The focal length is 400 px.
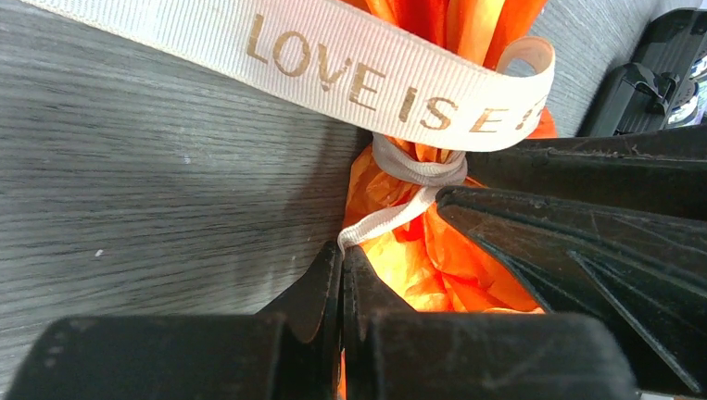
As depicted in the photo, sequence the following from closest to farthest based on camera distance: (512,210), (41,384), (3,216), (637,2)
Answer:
1. (41,384)
2. (3,216)
3. (512,210)
4. (637,2)

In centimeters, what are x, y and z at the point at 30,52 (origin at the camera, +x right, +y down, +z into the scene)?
(-6.4, -2.9, 7.7)

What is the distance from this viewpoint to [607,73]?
0.378 m

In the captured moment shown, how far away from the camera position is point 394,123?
0.100 m

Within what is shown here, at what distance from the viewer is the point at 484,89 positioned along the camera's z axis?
0.311 feet

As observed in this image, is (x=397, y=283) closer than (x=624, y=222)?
No

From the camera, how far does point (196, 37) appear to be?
9.4 centimetres

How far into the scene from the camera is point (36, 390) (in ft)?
0.097

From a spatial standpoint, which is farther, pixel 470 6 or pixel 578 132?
pixel 578 132

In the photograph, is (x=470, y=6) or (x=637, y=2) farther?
(x=637, y=2)

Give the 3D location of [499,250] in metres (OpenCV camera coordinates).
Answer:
(0.044, 0.015, 0.120)

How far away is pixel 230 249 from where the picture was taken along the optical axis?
0.129 m

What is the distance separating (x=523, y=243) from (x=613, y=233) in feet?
0.078

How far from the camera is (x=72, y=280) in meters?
0.097

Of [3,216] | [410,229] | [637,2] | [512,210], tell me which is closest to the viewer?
[3,216]

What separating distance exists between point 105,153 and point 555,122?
0.319 metres

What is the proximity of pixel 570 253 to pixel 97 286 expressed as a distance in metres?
0.122

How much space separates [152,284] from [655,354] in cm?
13.9

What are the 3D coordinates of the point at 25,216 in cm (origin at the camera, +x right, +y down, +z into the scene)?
(-7.2, 0.4, 8.6)

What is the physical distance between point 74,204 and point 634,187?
139mm

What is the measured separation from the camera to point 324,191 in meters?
0.152

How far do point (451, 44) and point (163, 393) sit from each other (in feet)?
0.382

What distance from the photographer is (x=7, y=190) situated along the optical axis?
0.082 metres
